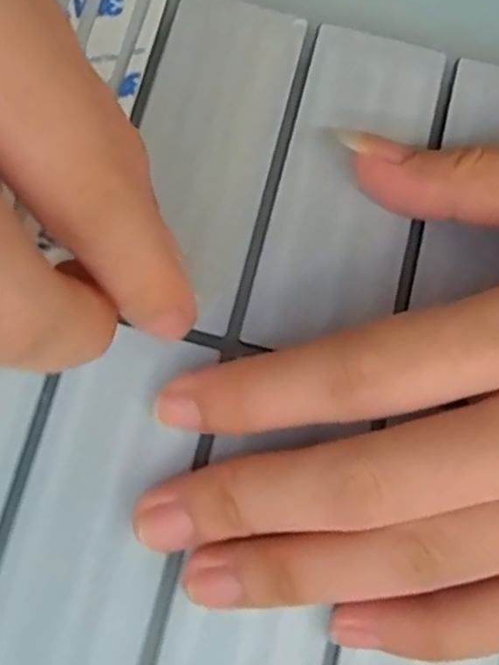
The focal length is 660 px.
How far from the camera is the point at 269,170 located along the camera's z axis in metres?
0.18

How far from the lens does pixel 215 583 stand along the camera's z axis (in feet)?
0.45

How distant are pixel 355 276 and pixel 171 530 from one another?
0.253ft

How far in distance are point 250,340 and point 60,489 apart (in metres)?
0.06

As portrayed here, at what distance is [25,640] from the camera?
13.9 centimetres

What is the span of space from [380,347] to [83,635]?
0.09 meters

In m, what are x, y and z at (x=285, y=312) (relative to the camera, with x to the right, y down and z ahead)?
(0.009, -0.005, 0.164)

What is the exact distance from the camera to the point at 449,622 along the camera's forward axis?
133 mm

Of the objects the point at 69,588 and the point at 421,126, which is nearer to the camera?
the point at 69,588

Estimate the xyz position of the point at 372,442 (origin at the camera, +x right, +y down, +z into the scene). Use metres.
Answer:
(0.023, 0.021, 0.127)

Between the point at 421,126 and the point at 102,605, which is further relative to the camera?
the point at 421,126

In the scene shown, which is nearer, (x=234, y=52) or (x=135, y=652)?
(x=135, y=652)

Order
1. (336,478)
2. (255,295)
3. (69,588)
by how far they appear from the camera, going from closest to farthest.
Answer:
(336,478), (69,588), (255,295)

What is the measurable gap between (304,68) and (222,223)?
1.98 inches

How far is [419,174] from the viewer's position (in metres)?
0.16

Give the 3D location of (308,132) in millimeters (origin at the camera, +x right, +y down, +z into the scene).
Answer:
(15, -53, 179)

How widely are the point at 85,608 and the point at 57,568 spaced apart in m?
0.01

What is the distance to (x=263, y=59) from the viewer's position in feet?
0.60

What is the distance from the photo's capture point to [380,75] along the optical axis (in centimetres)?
18.7

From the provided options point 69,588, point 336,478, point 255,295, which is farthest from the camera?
point 255,295

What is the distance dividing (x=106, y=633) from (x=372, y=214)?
0.12 meters

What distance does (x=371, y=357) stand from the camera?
0.419ft

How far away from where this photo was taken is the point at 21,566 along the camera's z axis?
14.3 cm
